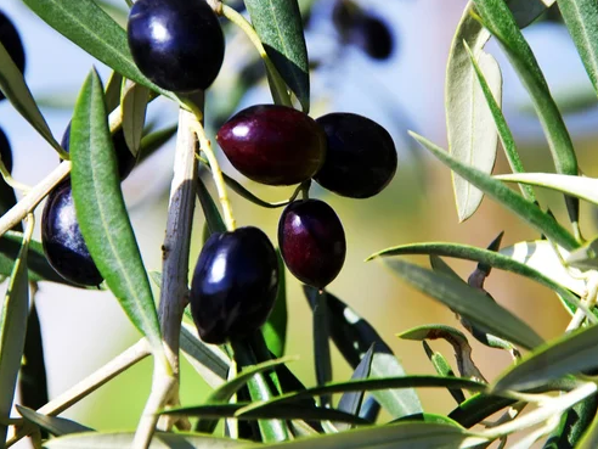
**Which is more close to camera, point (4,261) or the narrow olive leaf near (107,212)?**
That would be the narrow olive leaf near (107,212).

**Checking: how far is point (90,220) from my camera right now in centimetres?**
The depth is 23.6 cm.

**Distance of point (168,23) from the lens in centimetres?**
Close to 24.1 cm.

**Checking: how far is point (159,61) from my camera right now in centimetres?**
Depth: 24.2 cm.

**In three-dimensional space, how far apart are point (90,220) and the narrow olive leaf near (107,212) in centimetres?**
Around 0.3 cm, point to point.

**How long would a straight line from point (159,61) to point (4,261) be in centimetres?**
I'd say 8.6 cm.

